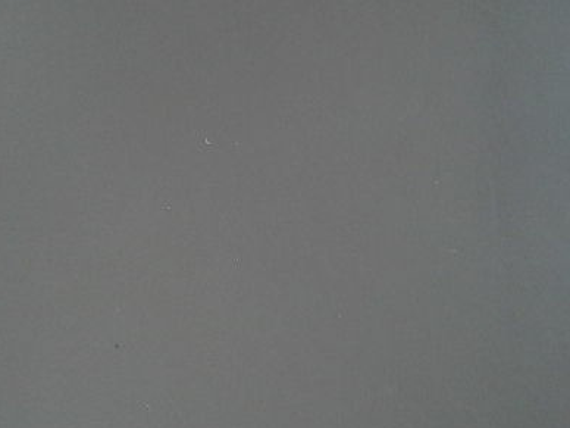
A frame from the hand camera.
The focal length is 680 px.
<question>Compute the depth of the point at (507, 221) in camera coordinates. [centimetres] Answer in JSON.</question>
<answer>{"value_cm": 37.1}</answer>
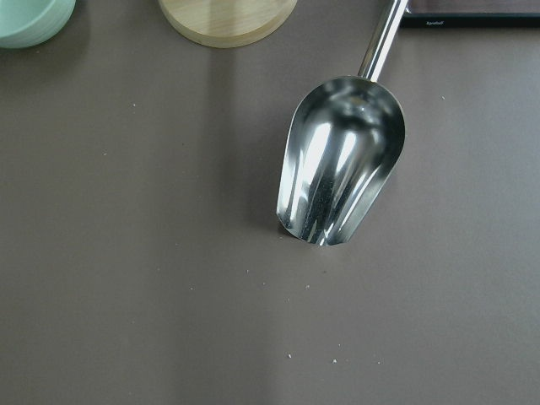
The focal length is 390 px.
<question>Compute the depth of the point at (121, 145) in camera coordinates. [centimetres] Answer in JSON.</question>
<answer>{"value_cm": 38.7}</answer>
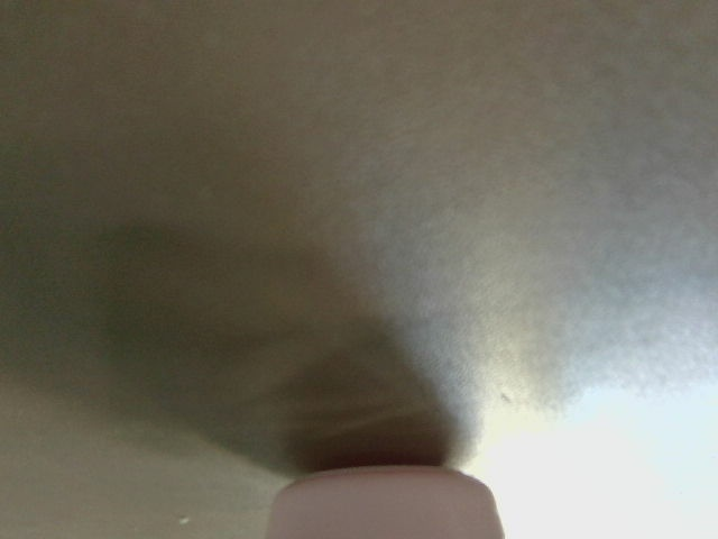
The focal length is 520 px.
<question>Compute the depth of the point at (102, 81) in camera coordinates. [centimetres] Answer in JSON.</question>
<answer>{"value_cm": 4.6}</answer>
